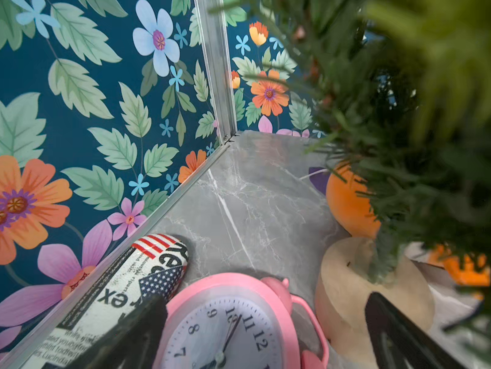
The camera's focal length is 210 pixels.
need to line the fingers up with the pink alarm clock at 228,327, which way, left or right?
left

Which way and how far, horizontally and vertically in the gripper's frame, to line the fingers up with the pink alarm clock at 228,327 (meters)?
left by 0.029 meters; down by 0.063 meters

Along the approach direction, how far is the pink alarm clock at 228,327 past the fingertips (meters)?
about 0.027 meters

